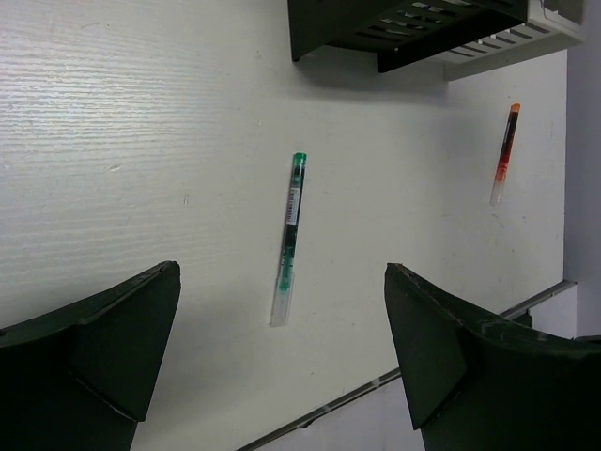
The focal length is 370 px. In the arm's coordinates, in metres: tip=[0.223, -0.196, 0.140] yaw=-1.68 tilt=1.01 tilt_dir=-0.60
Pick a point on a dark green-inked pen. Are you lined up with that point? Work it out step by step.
Dark green-inked pen: at (285, 284)
Where the gripper would land, going straight down: (174, 247)
Error right in the image: about 0.088 m
Error up in the image: about -0.034 m
Image right, in the arm's axes = (cos(yaw), sin(yaw)) = (cos(-1.68), sin(-1.68)) = (-0.109, -0.994)
Image up, in the arm's axes = (-sin(yaw), cos(yaw)) = (0.994, -0.109)
Move = error right * image right + error up * image up = 0.088 * (-0.109, -0.994) + (-0.034) * (0.994, -0.109) = (-0.043, -0.084) m
New position = tip + move = (0.223, -0.196) + (-0.043, -0.084) = (0.180, -0.280) m
Length of the move = sqrt((-0.043)^2 + (-0.084)^2) = 0.094 m
Lined up (within 0.02 m)? 0.094 >= 0.02, so no
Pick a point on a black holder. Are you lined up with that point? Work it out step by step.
Black holder: at (408, 32)
Where the gripper would land, going straight down: (174, 247)
Error right in the image: about 0.156 m
Error up in the image: about 0.162 m
Image right, in the arm's axes = (cos(yaw), sin(yaw)) = (cos(-1.68), sin(-1.68)) = (-0.109, -0.994)
Image up, in the arm's axes = (-sin(yaw), cos(yaw)) = (0.994, -0.109)
Move = error right * image right + error up * image up = 0.156 * (-0.109, -0.994) + 0.162 * (0.994, -0.109) = (0.144, -0.173) m
New position = tip + move = (0.223, -0.196) + (0.144, -0.173) = (0.367, -0.369) m
Length of the move = sqrt(0.144^2 + (-0.173)^2) = 0.225 m
Lined up (within 0.02 m)? 0.225 >= 0.02, so no
